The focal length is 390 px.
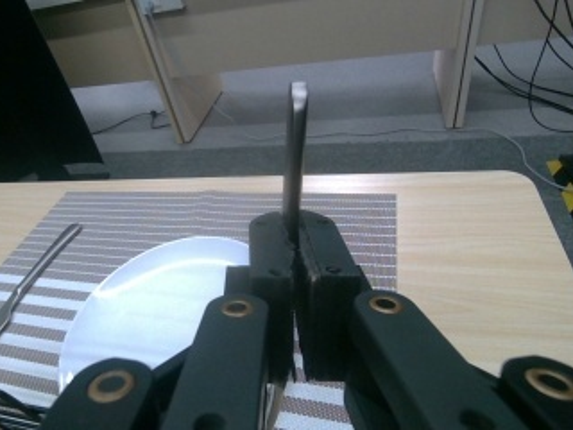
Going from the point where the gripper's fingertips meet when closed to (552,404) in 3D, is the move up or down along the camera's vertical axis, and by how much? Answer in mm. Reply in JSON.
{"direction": "down", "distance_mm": 17}

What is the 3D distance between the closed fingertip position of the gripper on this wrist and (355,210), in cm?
31.5

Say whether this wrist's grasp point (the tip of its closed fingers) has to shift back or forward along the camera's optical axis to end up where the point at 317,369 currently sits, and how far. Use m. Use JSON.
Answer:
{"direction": "back", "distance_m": 0.034}

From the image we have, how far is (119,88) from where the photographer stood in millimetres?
2536

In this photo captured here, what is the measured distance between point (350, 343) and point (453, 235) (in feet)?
1.085

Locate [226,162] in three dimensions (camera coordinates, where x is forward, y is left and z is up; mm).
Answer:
(1682, 264, 230)

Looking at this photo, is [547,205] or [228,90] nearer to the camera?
[547,205]

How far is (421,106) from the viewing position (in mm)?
1830

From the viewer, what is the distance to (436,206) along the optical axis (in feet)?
1.334

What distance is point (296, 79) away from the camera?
7.339ft

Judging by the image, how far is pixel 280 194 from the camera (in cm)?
46.5

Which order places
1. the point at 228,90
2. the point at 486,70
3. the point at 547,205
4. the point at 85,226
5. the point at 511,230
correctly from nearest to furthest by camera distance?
the point at 511,230
the point at 85,226
the point at 547,205
the point at 486,70
the point at 228,90

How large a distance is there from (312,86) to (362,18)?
74.5 cm

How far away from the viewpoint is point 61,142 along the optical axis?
1.471 metres

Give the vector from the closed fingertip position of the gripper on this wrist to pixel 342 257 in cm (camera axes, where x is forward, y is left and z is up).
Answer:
(-2.9, -1.3, -0.2)

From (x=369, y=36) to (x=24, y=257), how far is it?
137.2 centimetres

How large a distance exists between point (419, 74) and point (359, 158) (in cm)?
78.9

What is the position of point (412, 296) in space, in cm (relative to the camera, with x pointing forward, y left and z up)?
(33.2, -10.4, -6.8)

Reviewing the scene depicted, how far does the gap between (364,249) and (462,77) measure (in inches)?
54.35

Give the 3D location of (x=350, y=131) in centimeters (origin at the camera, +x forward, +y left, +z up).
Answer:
(175.6, -27.7, 36.9)

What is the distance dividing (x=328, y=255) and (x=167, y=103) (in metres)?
1.791

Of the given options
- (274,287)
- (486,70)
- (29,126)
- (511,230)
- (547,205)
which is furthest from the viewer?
(486,70)

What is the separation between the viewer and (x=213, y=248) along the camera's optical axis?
1.261 feet

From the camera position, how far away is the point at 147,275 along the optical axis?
37.7cm

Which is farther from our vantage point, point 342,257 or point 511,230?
point 511,230

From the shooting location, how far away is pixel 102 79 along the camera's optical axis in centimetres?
167.2
